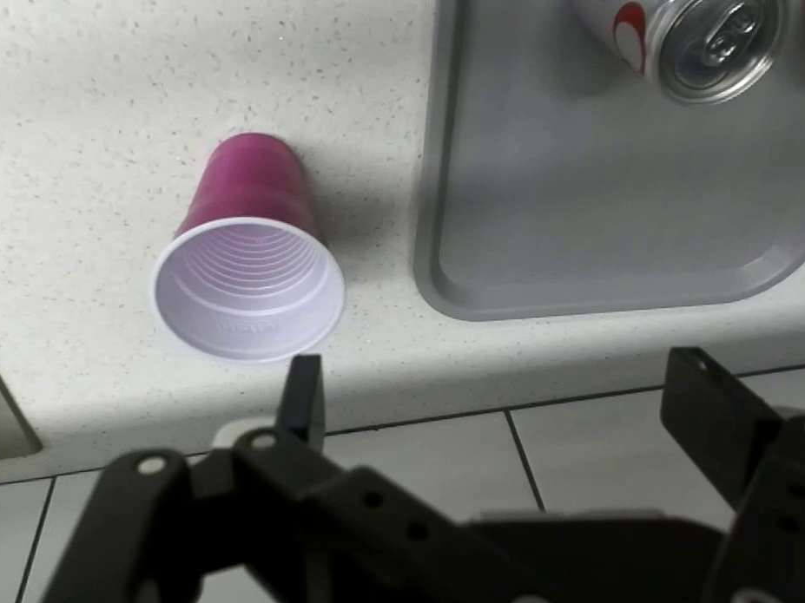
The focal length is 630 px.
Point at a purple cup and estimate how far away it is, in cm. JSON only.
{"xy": [247, 289], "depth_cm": 35.1}
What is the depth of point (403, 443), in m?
0.558
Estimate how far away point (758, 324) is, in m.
0.546
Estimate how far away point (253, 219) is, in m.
0.274
